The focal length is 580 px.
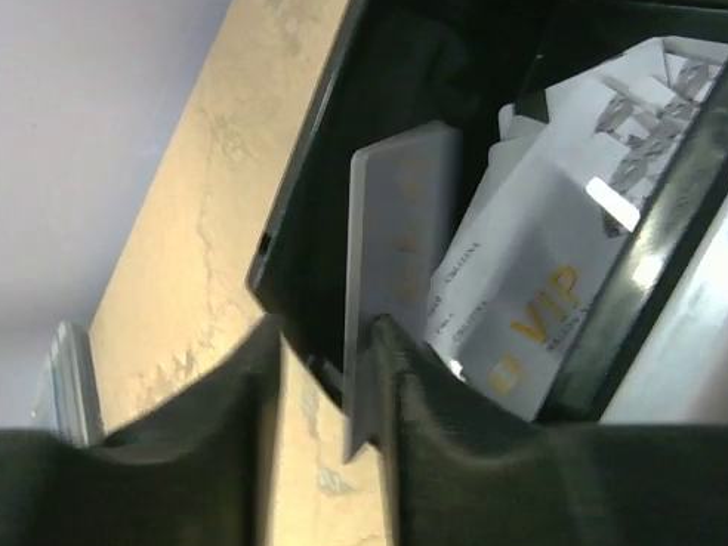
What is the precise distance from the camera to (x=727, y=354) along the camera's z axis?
0.095 metres

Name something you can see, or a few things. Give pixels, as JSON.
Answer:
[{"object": "pale grey card", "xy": [400, 238]}]

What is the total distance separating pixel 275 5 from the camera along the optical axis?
0.369 meters

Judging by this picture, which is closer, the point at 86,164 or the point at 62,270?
the point at 86,164

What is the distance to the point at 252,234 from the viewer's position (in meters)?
0.352

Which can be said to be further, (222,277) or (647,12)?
(222,277)

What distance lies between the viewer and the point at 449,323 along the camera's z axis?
0.682ft

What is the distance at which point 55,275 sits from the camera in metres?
0.569

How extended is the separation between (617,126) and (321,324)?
0.113m

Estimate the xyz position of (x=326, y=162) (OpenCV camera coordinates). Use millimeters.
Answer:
(-12, -35, 183)

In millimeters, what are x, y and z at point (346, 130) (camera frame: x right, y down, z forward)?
(-6, -45, 182)

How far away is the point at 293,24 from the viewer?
34.9 centimetres

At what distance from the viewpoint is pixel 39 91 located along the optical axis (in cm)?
44.1

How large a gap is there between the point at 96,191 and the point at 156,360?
7.39 inches

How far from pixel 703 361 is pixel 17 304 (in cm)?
62.9

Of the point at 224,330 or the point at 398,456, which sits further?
the point at 224,330

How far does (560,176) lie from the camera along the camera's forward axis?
183 mm

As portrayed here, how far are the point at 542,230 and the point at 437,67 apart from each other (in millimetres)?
62
